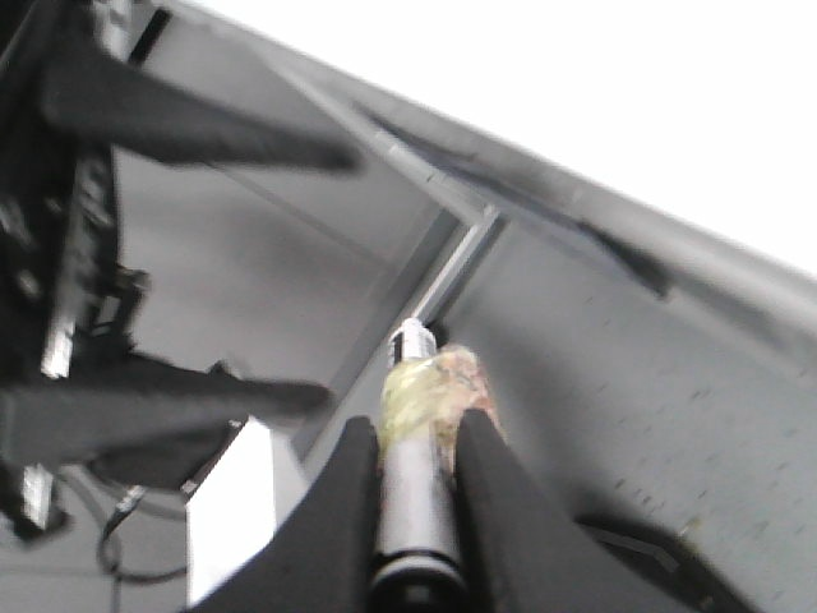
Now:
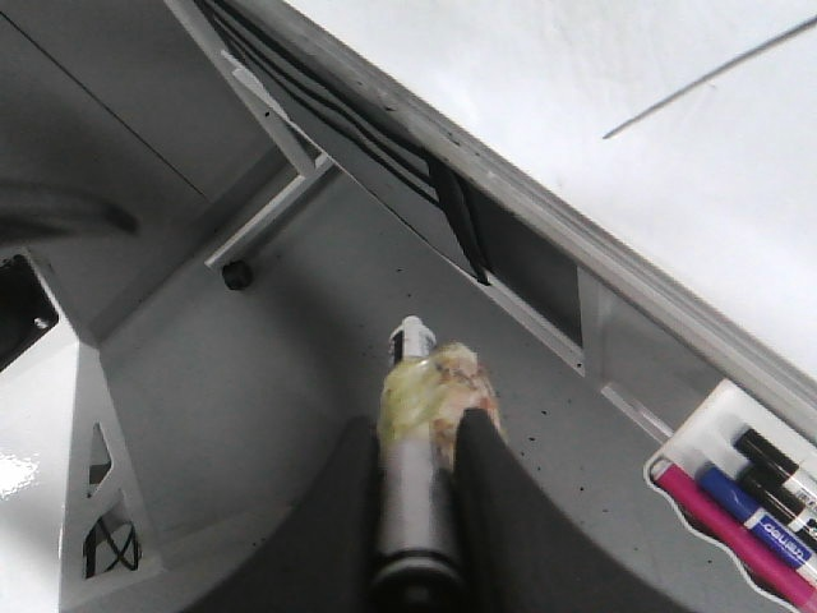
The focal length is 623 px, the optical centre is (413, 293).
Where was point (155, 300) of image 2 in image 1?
[367, 371]
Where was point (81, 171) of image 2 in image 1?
[285, 271]
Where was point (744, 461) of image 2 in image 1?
out of view
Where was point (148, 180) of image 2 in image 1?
[340, 265]
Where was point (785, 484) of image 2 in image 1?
out of view
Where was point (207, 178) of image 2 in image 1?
[389, 251]
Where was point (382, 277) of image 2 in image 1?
[573, 311]
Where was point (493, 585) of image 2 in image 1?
on the gripper
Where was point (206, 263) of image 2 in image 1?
hidden
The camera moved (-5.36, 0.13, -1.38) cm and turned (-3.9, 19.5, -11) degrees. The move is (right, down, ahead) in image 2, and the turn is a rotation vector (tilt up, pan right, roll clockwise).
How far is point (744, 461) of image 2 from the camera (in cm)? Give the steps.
Same point in image 1: out of view, so can't triangulate
Depth by eye ≈ 36.5 cm
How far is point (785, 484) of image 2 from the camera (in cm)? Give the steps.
Same point in image 1: out of view, so can't triangulate
Depth by eye ≈ 34.8 cm
